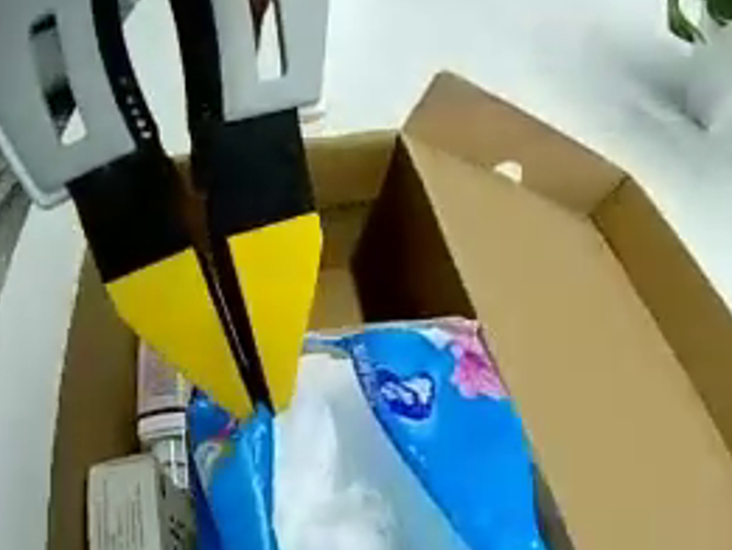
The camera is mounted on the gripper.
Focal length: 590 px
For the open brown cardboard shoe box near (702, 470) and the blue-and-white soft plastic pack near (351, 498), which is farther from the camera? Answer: the open brown cardboard shoe box
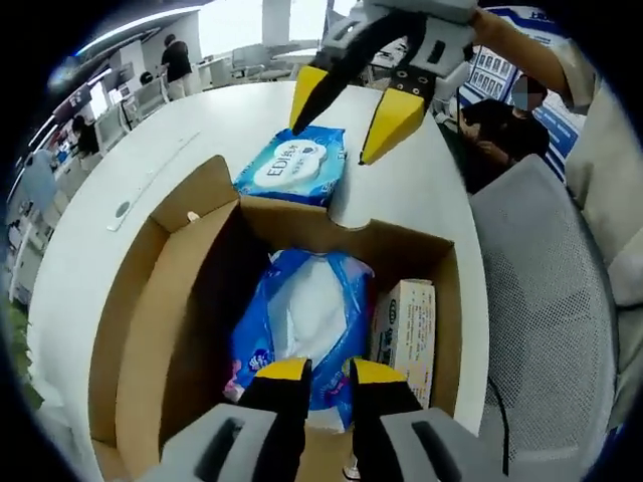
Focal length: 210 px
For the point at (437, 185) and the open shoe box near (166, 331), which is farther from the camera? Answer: the point at (437, 185)
